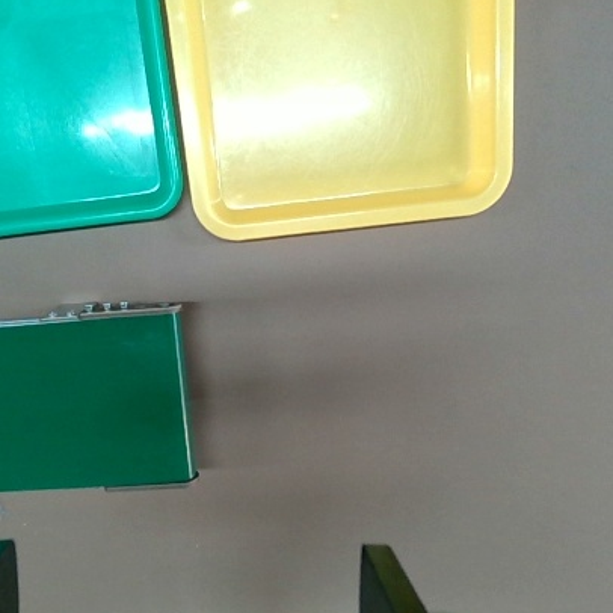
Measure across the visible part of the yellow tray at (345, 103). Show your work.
Real span ≈ 26.9 cm
Edges: (181, 110), (512, 110)
Span in pixels = 512 - 181 = 331 px
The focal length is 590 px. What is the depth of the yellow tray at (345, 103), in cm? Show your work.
Depth = focal length · real span / span in pixels = 590 · 26.9 / 331 = 47.9 cm
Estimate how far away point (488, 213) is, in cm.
51.2
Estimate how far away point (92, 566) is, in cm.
61.9
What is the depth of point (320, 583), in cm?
61.7
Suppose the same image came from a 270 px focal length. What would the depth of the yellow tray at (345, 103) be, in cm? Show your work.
Depth = focal length · real span / span in pixels = 270 · 26.9 / 331 = 21.9 cm
